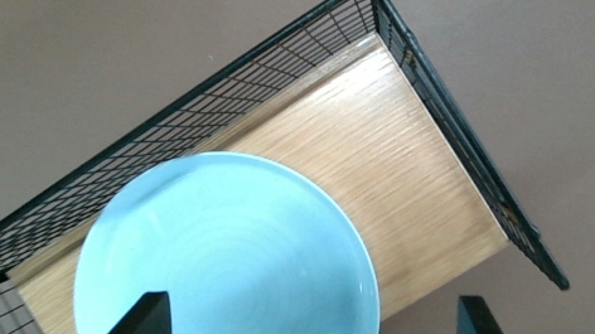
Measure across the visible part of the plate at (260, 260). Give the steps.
Physical span ≈ 17.8 cm
Edges: (75, 291), (377, 291)
Apparent span = 377 - 75 = 302 px
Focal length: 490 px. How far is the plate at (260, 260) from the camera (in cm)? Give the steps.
Distance = focal length * physical span / apparent span = 490 * 17.8 / 302 = 28.9 cm
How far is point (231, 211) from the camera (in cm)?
28.9
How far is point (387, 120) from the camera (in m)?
0.29
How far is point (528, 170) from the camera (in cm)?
44.5
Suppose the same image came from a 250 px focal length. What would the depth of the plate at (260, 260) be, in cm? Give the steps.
Distance = focal length * physical span / apparent span = 250 * 17.8 / 302 = 14.7 cm
